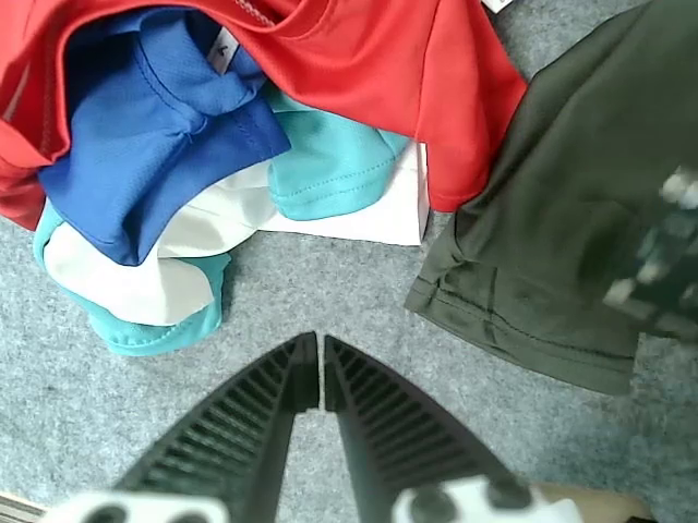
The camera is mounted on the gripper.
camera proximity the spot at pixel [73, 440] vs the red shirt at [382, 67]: the red shirt at [382, 67]
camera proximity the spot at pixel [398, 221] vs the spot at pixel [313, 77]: the spot at pixel [313, 77]
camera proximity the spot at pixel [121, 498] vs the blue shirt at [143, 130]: the spot at pixel [121, 498]
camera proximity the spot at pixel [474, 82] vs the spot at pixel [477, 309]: the spot at pixel [474, 82]
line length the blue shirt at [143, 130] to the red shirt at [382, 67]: 8.8 centimetres
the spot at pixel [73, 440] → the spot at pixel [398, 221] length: 24.5 centimetres
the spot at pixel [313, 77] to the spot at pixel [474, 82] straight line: 6.2 centimetres
